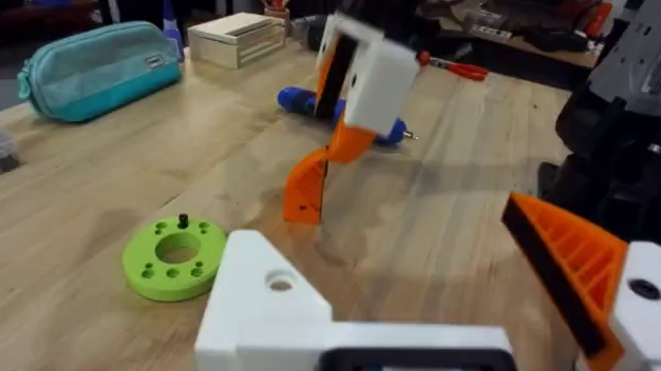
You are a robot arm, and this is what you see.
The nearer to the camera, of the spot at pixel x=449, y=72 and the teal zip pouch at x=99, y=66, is the teal zip pouch at x=99, y=66.
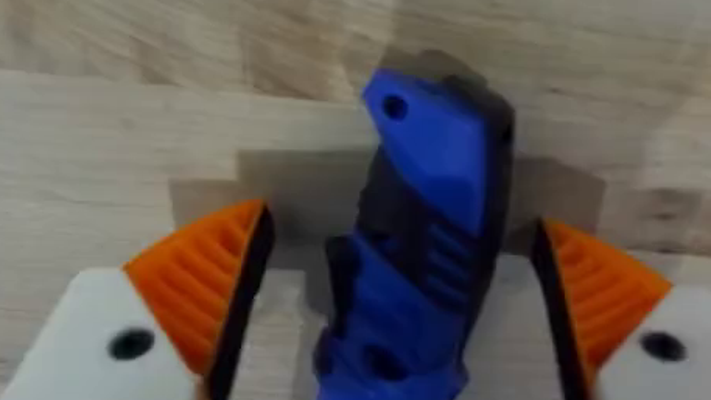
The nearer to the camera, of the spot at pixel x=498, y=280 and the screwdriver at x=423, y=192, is the screwdriver at x=423, y=192.
